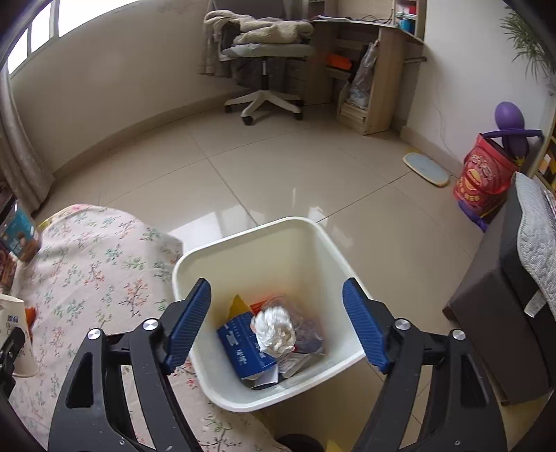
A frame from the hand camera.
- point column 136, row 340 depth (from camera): 0.057 metres
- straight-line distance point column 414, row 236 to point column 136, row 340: 0.790 metres
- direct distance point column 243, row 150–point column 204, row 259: 0.816 metres
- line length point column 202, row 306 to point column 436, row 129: 1.423 metres
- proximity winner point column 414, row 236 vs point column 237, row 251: point column 237, row 251
